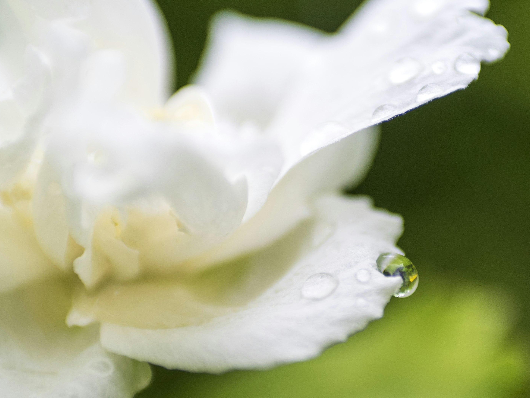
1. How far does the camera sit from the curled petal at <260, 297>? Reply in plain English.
Measured from the camera, the curled petal at <260, 297> is 0.112 metres away.
